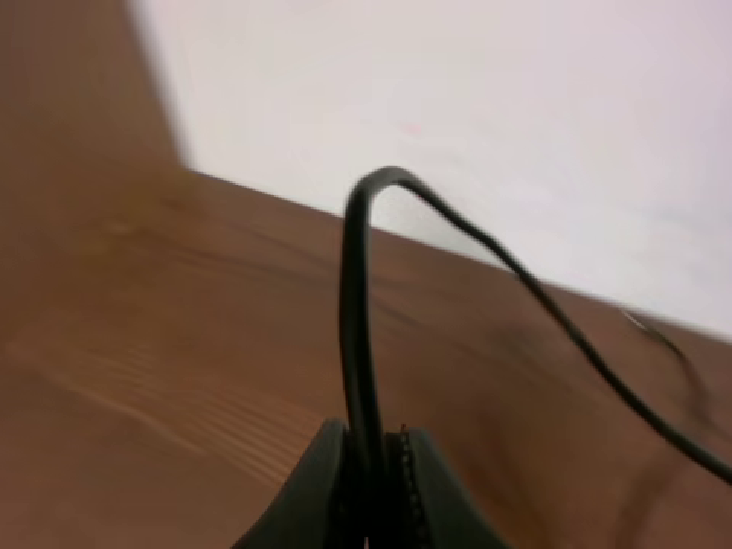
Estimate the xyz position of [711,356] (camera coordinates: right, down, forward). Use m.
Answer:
(0.390, 0.092, 0.547)

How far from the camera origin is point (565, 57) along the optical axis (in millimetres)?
433

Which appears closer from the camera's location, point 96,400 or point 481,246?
point 96,400

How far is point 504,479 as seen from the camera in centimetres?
46.1

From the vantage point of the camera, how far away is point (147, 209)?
711 millimetres

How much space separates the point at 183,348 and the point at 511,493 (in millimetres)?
375

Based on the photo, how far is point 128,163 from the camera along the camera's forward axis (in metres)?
0.664

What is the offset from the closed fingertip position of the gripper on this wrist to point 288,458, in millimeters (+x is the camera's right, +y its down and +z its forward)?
(-75, 143, 381)

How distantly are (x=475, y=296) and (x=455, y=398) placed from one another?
0.466 ft

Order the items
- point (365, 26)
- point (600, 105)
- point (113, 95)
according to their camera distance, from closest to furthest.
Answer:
point (600, 105) < point (365, 26) < point (113, 95)

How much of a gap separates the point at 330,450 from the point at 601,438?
491mm

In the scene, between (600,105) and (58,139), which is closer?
(600,105)

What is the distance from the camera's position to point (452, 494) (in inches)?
2.58

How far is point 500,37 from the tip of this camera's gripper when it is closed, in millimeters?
445

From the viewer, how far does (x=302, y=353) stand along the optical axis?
1.818 feet

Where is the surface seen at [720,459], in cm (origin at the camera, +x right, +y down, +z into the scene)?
(34.5, 18.1, 47.0)

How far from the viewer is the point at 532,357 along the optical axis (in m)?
0.547

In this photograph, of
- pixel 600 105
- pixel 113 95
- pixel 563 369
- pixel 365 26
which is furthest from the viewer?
pixel 113 95

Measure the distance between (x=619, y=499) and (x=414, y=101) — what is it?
439 mm

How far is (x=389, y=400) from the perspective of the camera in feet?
1.690

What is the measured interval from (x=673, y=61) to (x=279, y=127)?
42.9 cm

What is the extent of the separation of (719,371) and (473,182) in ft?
1.123

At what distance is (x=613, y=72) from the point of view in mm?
425

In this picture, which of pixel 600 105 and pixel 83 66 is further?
pixel 83 66

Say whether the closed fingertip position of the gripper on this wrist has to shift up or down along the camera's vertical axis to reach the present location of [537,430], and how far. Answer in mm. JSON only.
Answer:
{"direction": "down", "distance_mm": 123}

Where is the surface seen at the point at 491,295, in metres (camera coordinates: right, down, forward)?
(0.155, 0.025, 0.607)

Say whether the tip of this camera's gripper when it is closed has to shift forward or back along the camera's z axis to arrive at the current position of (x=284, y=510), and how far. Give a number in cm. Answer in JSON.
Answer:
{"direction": "back", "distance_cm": 3.3}
